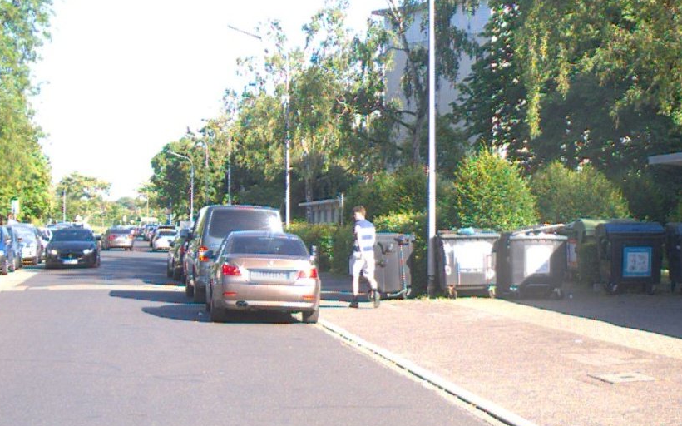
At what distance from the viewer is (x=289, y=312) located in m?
22.6

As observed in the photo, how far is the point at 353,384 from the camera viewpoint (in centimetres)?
1364

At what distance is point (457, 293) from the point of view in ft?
91.2

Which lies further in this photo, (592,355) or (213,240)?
(213,240)

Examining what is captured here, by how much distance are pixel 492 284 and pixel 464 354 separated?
33.4 ft

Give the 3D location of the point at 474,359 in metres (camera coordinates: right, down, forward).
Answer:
(1.63, 1.69, 16.30)

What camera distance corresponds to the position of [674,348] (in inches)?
651

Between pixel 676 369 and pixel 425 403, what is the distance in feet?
11.2

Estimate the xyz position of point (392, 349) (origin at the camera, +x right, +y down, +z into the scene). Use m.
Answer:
(0.69, 1.74, 17.93)

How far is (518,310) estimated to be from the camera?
2377cm

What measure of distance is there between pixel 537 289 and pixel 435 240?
2.29m

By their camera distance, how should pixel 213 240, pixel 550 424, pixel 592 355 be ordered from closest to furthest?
1. pixel 550 424
2. pixel 592 355
3. pixel 213 240

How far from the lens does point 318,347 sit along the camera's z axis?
1817 cm

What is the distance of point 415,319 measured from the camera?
22.4 meters

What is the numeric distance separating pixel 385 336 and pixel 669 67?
55.7 ft

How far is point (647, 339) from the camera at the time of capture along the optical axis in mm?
17988

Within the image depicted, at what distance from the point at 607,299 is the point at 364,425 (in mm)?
17018

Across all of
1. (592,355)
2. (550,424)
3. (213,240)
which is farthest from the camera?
(213,240)

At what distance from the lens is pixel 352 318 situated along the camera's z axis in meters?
23.7

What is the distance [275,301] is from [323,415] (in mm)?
10388

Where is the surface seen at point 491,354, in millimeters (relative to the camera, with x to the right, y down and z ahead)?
(1877, 1677, 16637)

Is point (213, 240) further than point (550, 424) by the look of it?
Yes
